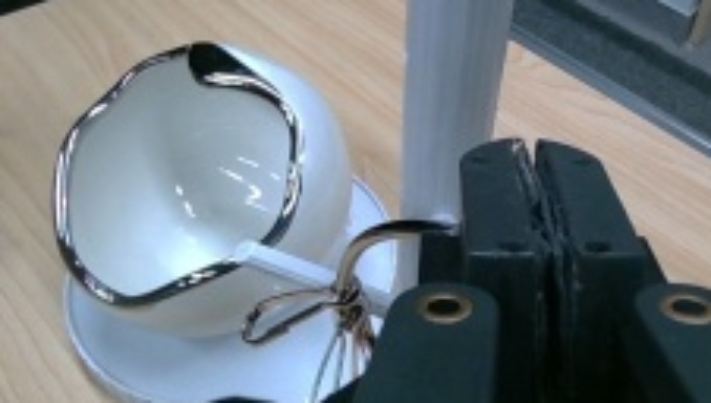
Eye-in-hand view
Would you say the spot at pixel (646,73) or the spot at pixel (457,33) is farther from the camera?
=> The spot at pixel (646,73) is deeper.
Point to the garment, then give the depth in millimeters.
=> I can't see the garment here.
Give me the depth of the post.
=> 131 mm or so.
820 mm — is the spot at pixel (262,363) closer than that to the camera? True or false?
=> true
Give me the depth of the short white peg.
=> 190 mm.
